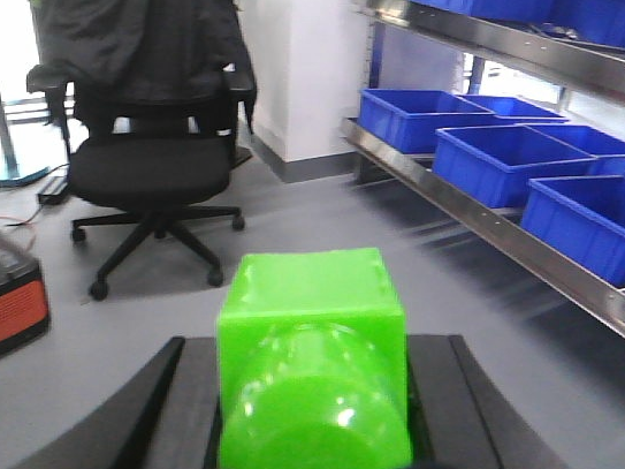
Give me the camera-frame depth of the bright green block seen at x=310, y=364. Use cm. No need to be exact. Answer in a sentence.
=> The estimated depth of the bright green block seen at x=310, y=364 from the camera is 9 cm.
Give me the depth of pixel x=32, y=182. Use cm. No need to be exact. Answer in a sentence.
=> The estimated depth of pixel x=32, y=182 from the camera is 246 cm.
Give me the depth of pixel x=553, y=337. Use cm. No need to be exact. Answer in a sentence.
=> The estimated depth of pixel x=553, y=337 from the camera is 183 cm.
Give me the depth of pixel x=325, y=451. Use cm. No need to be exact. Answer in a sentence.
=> The estimated depth of pixel x=325, y=451 from the camera is 8 cm.
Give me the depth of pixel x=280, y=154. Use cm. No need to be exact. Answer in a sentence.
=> The estimated depth of pixel x=280, y=154 from the camera is 254 cm.
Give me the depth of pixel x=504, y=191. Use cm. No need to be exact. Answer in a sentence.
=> The estimated depth of pixel x=504, y=191 from the camera is 174 cm.
